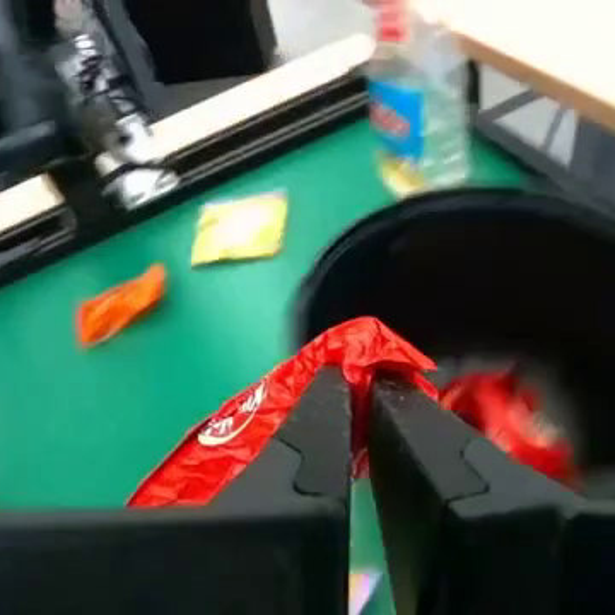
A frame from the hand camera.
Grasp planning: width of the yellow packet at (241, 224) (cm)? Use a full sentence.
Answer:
To grasp the yellow packet at (241, 224), the gripper must open about 8.3 centimetres.
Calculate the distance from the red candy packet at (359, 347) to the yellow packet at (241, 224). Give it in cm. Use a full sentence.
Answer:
In the real scene, the red candy packet at (359, 347) and the yellow packet at (241, 224) are separated by 42.4 centimetres, point to point.
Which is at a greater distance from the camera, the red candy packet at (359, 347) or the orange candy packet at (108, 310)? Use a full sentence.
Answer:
Out of the red candy packet at (359, 347) and the orange candy packet at (108, 310), the one further from the camera is the orange candy packet.
